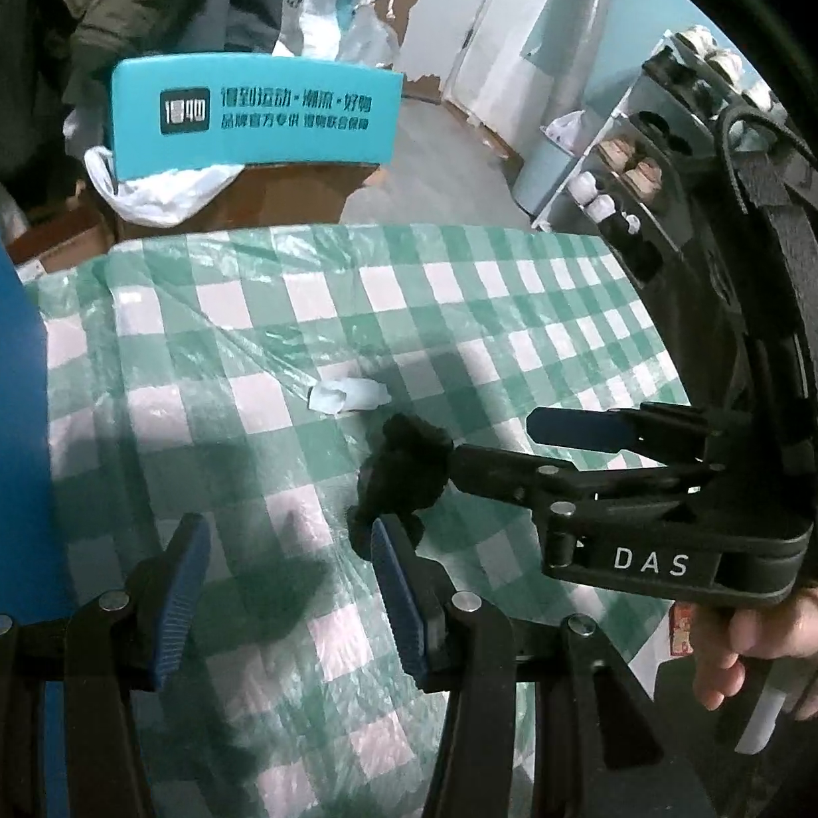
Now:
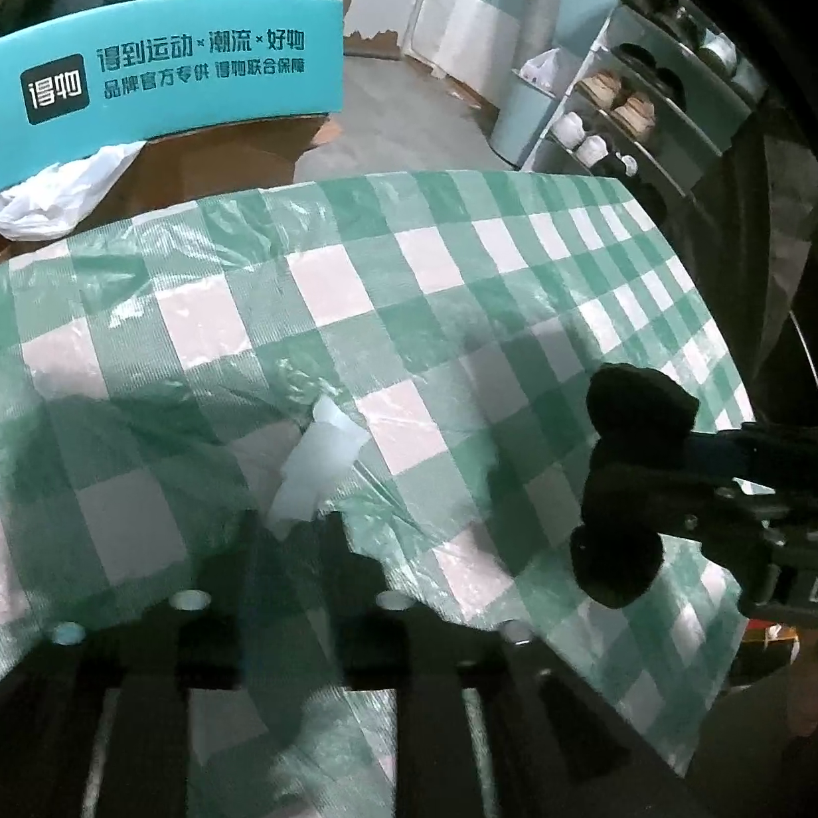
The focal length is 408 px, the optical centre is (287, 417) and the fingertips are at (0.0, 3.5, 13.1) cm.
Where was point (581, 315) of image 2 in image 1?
[546, 332]
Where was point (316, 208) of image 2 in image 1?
[378, 241]
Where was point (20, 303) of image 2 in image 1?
[194, 261]
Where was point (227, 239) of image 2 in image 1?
[326, 252]
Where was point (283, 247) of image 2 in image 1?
[358, 263]
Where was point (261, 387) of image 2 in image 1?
[341, 339]
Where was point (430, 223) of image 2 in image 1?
[446, 260]
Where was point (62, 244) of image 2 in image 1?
[225, 233]
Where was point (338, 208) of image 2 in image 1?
[391, 243]
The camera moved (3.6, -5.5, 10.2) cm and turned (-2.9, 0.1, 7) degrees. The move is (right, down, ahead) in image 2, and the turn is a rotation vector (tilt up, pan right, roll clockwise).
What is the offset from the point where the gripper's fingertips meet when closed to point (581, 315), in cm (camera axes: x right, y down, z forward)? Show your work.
In image 1: (546, 332)
Lens distortion: too large to triangulate
Depth ≈ 20.3 cm
Right of the camera ≈ 18.6 cm
Down from the camera ≈ -6.5 cm
Offset = (right, down, depth) − fingertips = (18.6, -6.5, 20.3) − (0.0, 3.5, 13.1) = (18.6, -10.0, 7.2) cm
Between the fingers? no
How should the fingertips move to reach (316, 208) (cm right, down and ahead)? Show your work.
In image 1: (378, 241)
Lens distortion: too large to triangulate
Depth ≈ 17.2 cm
Right of the camera ≈ 1.3 cm
Down from the camera ≈ -9.7 cm
Offset = (right, down, depth) − fingertips = (1.3, -9.7, 17.2) − (0.0, 3.5, 13.1) = (1.3, -13.2, 4.1) cm
Between the fingers? no
